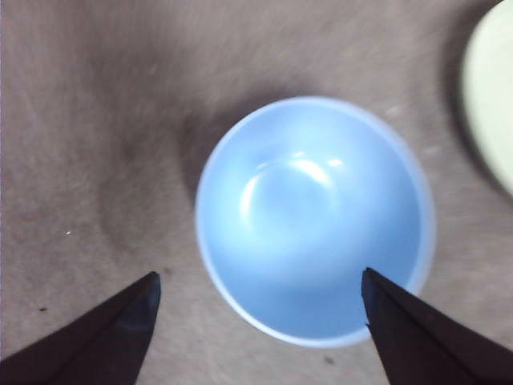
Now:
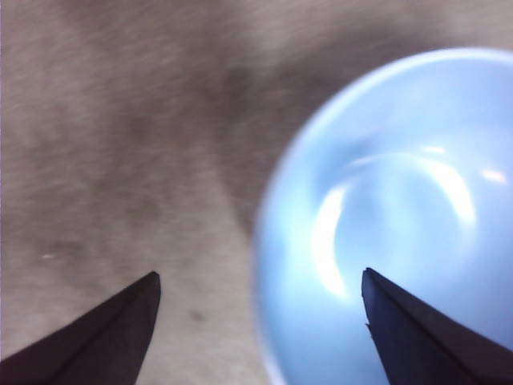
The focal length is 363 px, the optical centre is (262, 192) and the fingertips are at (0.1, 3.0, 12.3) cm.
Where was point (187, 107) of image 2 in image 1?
[159, 138]
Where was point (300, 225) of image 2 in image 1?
[230, 204]
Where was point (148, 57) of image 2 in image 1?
[135, 109]
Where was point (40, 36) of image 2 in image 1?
[69, 97]
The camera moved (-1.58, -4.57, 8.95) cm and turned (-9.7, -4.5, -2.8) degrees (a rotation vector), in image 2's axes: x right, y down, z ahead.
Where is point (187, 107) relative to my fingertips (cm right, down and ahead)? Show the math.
In image 1: (159, 138)
Lens distortion: small
Corrected for the turn = (159, 138) rotated by (9.7, 4.5, 2.8) degrees = (190, 70)
Parallax in y = 70 - 107 = -37 px
Pixels from centre = 70 - 192 = -122 px
Depth = (focal length × move down - pixels from centre × move ahead) / parallax = (363 × (-4.57) - (-122) × 8.95) / (-37) = (-1658.91 - (-1091.9)) / (-37) = -567.01 / (-37) = 15.3 cm
Right of the camera = (x - centre x) × depth / focal length = (187 - 262) × 15.3 / 363 = -3.2 cm
Down from the camera = (y - centre y) × depth / focal length = (107 - 192) × 15.3 / 363 = -3.6 cm
Offset = (right, down, depth) - fingertips = (-3.2, -3.6, 15.3) - (0.1, 3.0, 12.3) = (-3.3, -6.6, 3.0) cm
Would closing now pinch that exact spot? no
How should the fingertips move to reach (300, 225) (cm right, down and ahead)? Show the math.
In image 1: (230, 204)
Lens distortion: small
Corrected for the turn = (230, 204) rotated by (9.7, 4.5, 2.8) degrees = (259, 141)
Parallax in y = 141 - 225 = -84 px
Pixels from centre = 141 - 192 = -51 px
Depth = (focal length × move down - pixels from centre × move ahead) / parallax = (363 × (-4.57) - (-51) × 8.95) / (-84) = (-1658.91 - (-456.45)) / (-84) = -1202.46 / (-84) = 14.3 cm
Right of the camera = (x - centre x) × depth / focal length = (300 - 262) × 14.3 / 363 = 1.5 cm
Down from the camera = (y - centre y) × depth / focal length = (225 - 192) × 14.3 / 363 = 1.3 cm
Offset = (right, down, depth) - fingertips = (1.5, 1.3, 14.3) - (0.1, 3.0, 12.3) = (1.4, -1.7, 2.0) cm
Would closing now pinch that exact spot? no
